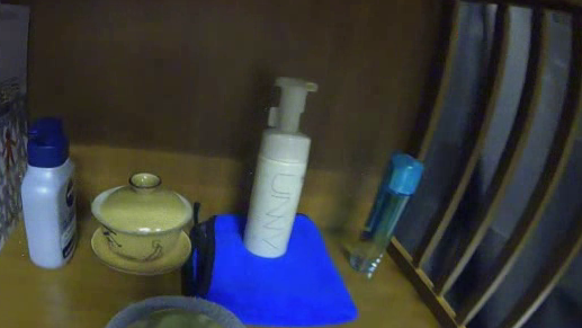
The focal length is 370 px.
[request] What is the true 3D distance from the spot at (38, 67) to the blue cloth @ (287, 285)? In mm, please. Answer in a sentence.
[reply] In the real scene, the spot at (38, 67) and the blue cloth @ (287, 285) are separated by 328 mm, point to point.
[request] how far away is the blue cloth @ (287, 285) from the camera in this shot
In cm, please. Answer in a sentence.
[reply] From the viewpoint of this photo, the blue cloth @ (287, 285) is 29.3 cm away.
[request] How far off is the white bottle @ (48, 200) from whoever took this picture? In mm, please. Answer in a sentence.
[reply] The white bottle @ (48, 200) sits 220 mm from the camera.
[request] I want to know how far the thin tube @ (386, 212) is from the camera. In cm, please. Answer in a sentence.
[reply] The depth of the thin tube @ (386, 212) is 35.7 cm.
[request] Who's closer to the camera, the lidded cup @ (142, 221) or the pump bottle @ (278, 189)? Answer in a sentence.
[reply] Looking at the lidded cup @ (142, 221) and the pump bottle @ (278, 189), the camera sits closer to the lidded cup.
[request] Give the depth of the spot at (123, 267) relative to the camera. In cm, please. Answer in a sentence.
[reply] Looking through the camera, the spot at (123, 267) is about 26.2 cm away.
